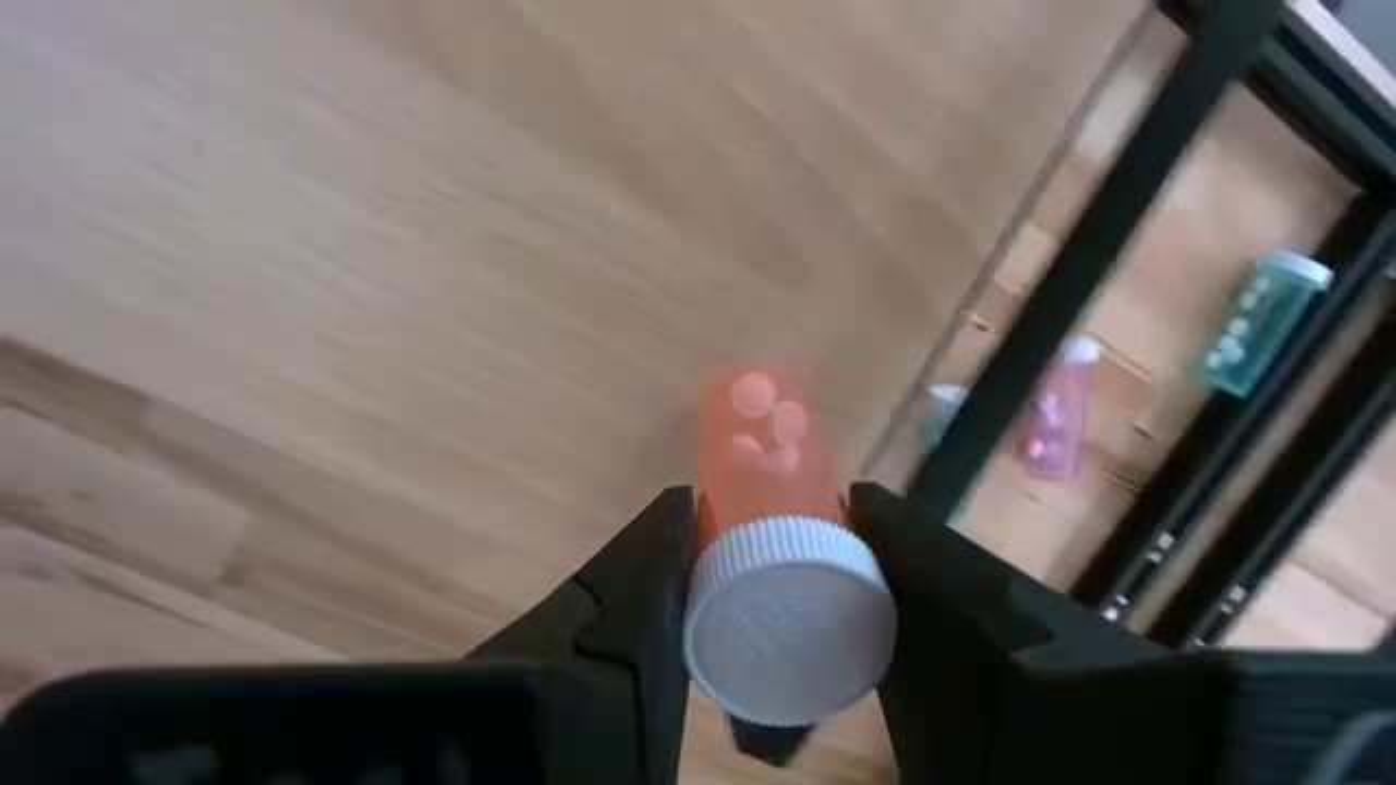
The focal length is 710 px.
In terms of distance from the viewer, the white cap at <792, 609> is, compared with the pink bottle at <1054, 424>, closer.
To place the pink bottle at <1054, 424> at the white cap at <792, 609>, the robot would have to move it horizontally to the left in the image.
